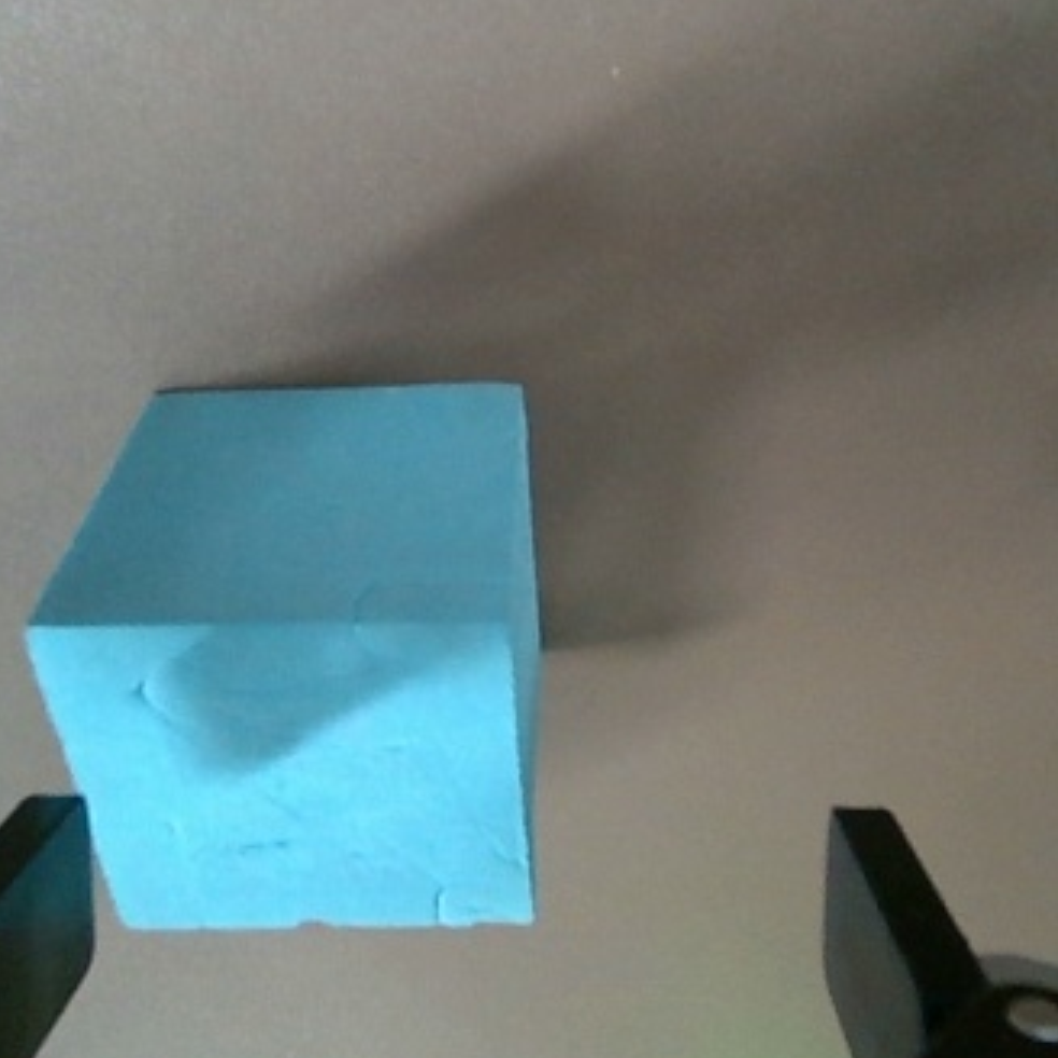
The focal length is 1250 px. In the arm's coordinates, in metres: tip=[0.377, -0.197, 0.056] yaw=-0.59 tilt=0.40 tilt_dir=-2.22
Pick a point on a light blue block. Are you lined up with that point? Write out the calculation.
Light blue block: pixel (301, 643)
Going straight down, the gripper lands at: (464, 833)
Offset right in the image ~ -0.019 m
Offset up in the image ~ 0.033 m
Image right, in the arm's axes = (cos(yaw), sin(yaw)) = (cos(-0.59), sin(-0.59)) = (0.831, -0.556)
Image up, in the arm's axes = (-sin(yaw), cos(yaw)) = (0.556, 0.831)
Move = offset right * image right + offset up * image up = -0.019 * (0.831, -0.556) + 0.033 * (0.556, 0.831) = (0.003, 0.038) m
Target = tip + move = (0.377, -0.197) + (0.003, 0.038) = (0.380, -0.159) m
Length of the move = sqrt(0.003**2 + 0.038**2) = 0.038 m
Lined up (within 0.02 m)? 0.038 >= 0.02, so no
